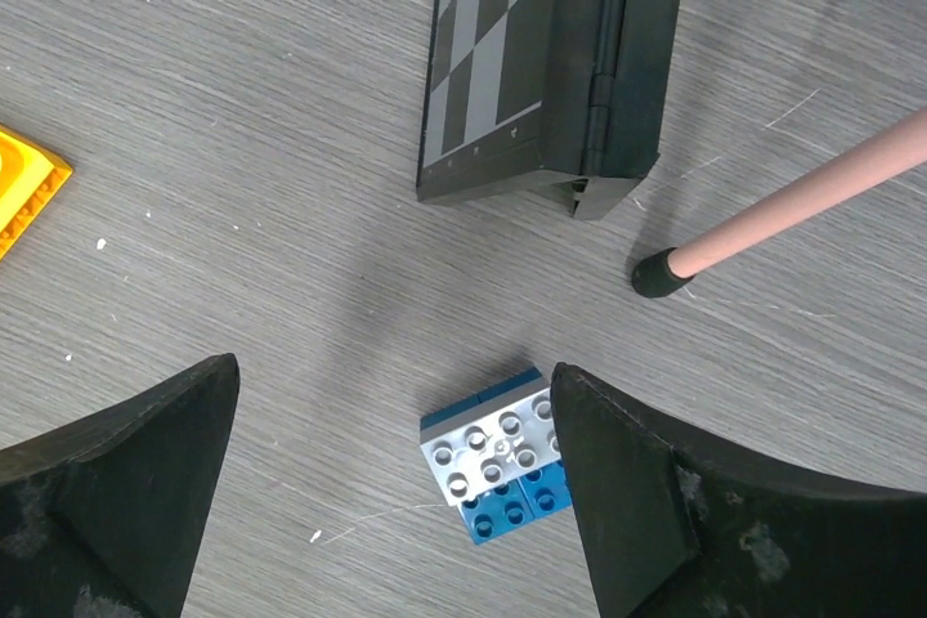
Query: Would shifting the gripper slightly leftward, as seen by the camera, bring it nearer to the blue brick located at column 495, row 514?
[1] no
[2] yes
Result: [1]
Query: If the gripper moved a little to the right in this view, would it get closer to the blue brick located at column 495, row 514?
[1] no
[2] yes
Result: [2]
